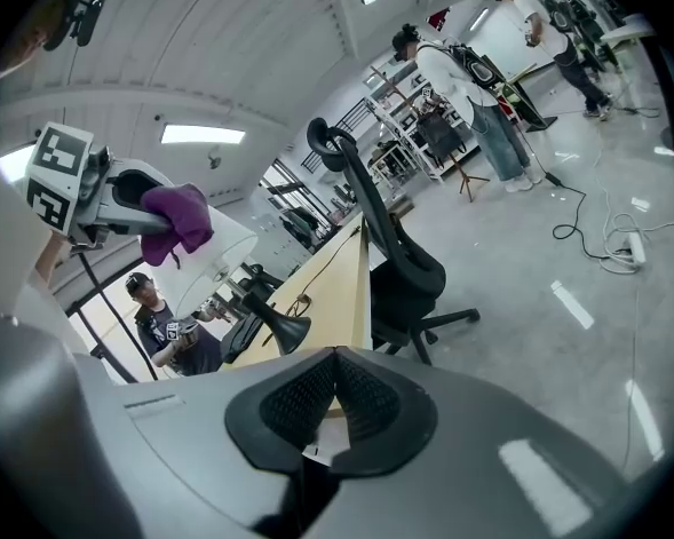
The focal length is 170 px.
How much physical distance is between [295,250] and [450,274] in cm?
303.2

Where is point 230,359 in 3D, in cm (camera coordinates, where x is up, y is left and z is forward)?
(-39.3, 45.5, 63.1)

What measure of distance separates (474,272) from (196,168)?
11.674ft

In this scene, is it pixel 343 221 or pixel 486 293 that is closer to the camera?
pixel 486 293

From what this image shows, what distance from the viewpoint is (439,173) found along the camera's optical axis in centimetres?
229.6

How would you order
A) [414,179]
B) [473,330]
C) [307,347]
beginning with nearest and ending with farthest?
[307,347] < [473,330] < [414,179]

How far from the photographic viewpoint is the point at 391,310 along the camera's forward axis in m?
0.591

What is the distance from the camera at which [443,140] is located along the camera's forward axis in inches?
48.54

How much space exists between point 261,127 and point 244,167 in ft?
3.167

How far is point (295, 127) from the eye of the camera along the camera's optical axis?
2.841 metres

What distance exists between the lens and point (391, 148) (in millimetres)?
3370

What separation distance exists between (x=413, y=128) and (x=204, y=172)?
3.417 metres

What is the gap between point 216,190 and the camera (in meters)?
2.852

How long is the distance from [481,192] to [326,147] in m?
1.805

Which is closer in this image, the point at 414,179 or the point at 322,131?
the point at 322,131

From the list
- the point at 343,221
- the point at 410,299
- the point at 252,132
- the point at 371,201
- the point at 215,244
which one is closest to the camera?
the point at 215,244

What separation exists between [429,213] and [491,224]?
101.9cm

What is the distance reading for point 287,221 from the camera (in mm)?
4001

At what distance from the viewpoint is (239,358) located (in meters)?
0.593

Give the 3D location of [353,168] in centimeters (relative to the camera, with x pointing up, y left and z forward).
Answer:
(25.8, -4.1, 40.2)

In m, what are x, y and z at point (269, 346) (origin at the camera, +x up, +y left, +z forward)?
(-0.212, 0.185, 0.439)

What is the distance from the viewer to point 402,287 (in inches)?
23.11

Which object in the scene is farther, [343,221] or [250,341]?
[343,221]
